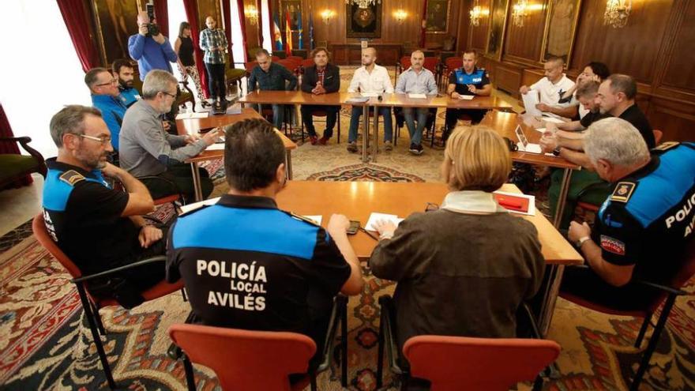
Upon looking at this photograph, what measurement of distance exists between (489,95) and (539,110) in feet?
3.65

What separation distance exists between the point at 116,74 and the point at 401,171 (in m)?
3.31

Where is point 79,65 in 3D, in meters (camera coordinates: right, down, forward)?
(-3.70, -1.80, 5.31)

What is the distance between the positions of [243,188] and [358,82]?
489 centimetres

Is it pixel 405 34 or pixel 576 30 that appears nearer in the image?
pixel 576 30

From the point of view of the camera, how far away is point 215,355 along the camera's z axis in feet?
3.66

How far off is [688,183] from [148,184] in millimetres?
3162

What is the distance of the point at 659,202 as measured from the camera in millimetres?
1591

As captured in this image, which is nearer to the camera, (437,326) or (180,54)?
(437,326)

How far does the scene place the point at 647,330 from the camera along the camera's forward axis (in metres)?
2.34

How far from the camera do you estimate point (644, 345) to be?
2219 millimetres

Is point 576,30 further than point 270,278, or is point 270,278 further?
point 576,30

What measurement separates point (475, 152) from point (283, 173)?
2.14 ft

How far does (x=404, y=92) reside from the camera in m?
5.59

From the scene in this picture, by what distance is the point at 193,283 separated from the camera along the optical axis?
119 centimetres

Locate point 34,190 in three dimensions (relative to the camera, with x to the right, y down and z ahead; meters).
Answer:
(-3.49, -0.05, 4.29)

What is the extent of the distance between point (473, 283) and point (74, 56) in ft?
20.3

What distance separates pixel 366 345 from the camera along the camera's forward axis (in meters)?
2.22

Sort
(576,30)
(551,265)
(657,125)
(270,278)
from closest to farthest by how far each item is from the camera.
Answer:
1. (270,278)
2. (551,265)
3. (657,125)
4. (576,30)

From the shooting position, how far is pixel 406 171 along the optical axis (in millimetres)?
4715

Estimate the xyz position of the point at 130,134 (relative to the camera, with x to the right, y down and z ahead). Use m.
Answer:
(-1.59, -0.45, 2.83)

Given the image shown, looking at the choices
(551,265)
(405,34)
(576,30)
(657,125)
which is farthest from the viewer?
(405,34)

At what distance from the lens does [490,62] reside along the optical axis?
37.4ft
